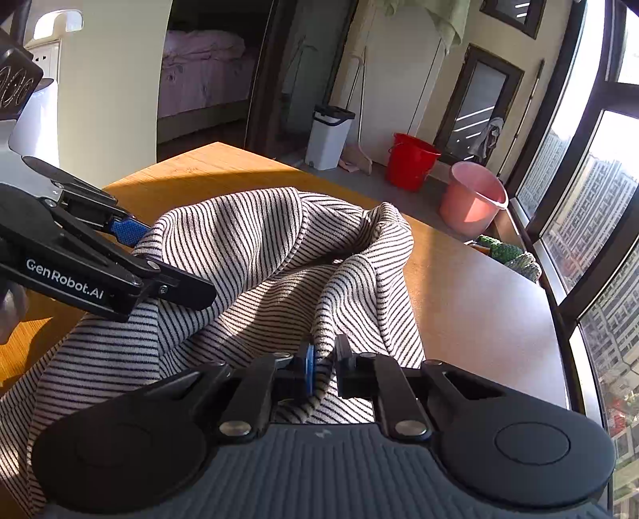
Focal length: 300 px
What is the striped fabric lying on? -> The striped fabric is lying on the wooden table.
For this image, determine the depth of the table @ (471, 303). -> around 292mm
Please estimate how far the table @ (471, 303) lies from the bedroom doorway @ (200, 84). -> around 1879mm
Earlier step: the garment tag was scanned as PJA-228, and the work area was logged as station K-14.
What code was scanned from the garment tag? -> The garment tag was scanned as PJA-228.
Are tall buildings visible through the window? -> Yes, they are.
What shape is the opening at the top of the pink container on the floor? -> The opening of the pink container is round.
